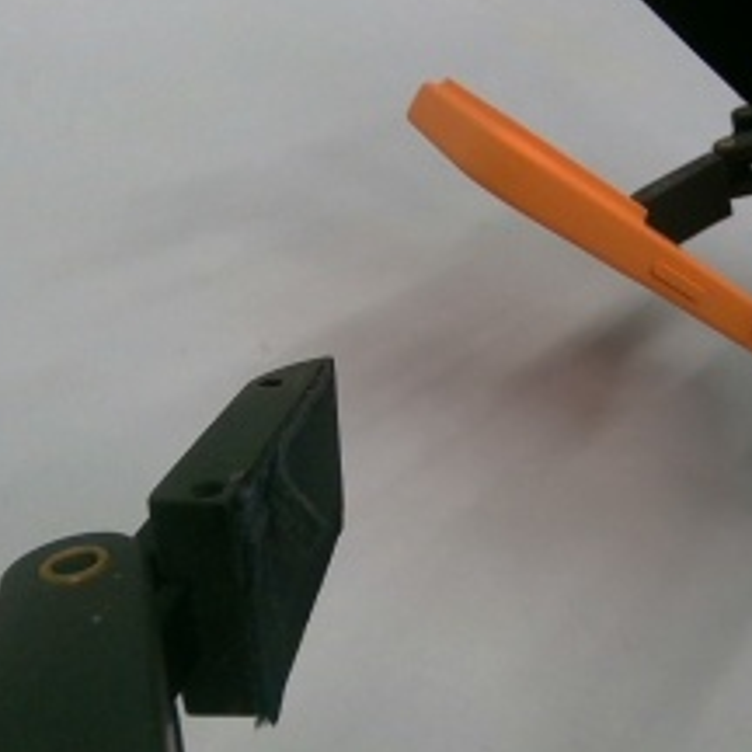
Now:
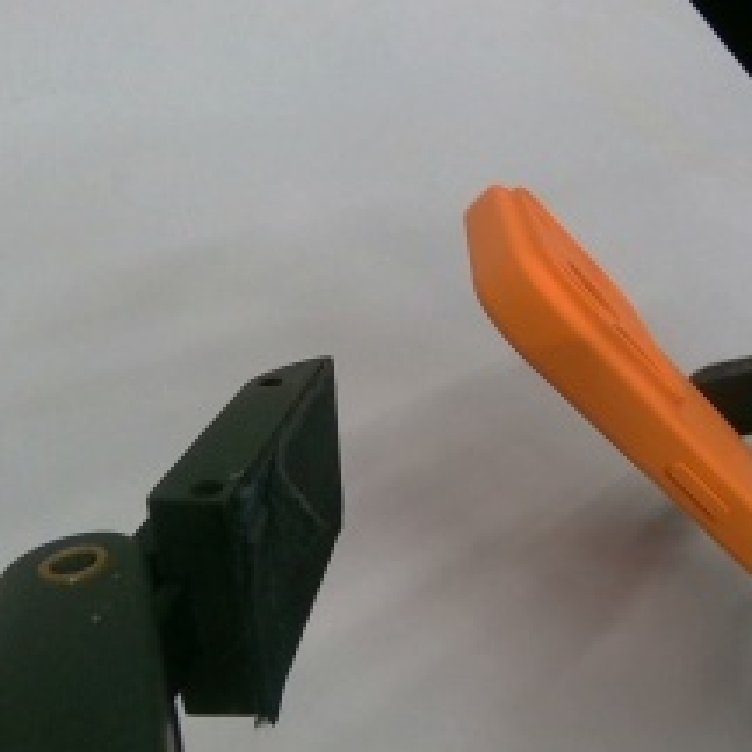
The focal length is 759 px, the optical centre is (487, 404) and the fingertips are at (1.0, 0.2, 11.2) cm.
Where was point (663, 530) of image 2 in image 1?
[628, 344]
